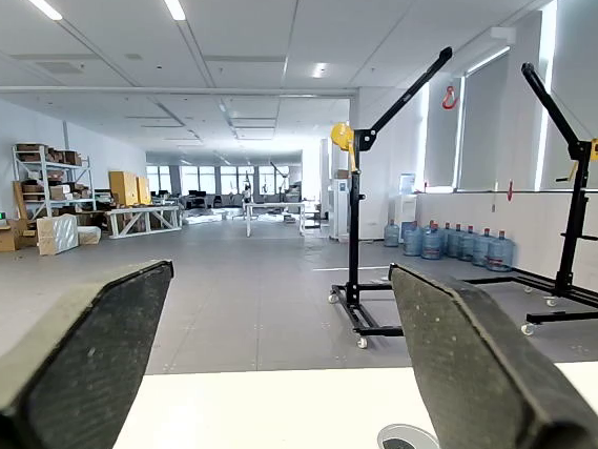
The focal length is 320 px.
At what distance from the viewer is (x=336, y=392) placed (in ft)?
1.193

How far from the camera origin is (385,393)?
1.191 feet

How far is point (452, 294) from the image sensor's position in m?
0.068

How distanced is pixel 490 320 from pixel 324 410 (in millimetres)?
328

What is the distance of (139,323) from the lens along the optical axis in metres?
0.075

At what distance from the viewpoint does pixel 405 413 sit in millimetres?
331

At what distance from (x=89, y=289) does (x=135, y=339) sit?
17 millimetres

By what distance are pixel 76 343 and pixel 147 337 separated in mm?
26

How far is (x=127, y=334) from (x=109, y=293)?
12 mm

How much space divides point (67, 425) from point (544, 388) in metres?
0.078

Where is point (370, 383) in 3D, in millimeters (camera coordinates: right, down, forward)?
(88, 196, 384)

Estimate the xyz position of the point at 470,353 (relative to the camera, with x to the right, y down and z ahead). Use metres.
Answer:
(0.033, 0.025, 0.061)

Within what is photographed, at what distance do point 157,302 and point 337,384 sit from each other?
354 millimetres

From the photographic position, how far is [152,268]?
8.4cm

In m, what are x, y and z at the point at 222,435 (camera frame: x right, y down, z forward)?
(-0.075, 0.206, 0.297)

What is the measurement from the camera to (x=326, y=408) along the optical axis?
33.6 cm

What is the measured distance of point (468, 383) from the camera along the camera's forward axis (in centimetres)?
6.1

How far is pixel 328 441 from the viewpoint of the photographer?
29.1 cm
